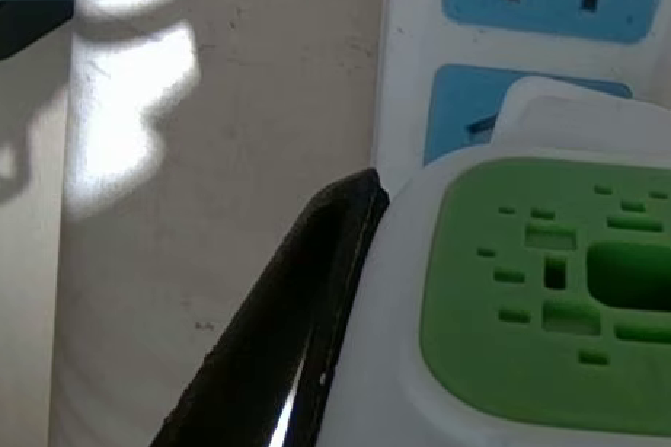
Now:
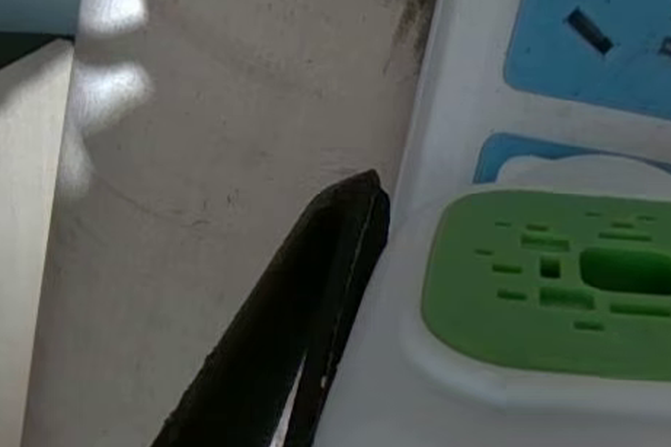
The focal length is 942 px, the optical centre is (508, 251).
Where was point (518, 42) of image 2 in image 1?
out of view
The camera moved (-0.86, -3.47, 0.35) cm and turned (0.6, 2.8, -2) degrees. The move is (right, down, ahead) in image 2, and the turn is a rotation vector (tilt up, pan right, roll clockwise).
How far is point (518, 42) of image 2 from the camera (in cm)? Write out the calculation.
In image 1: out of view, so can't triangulate
Depth ≈ 12.9 cm
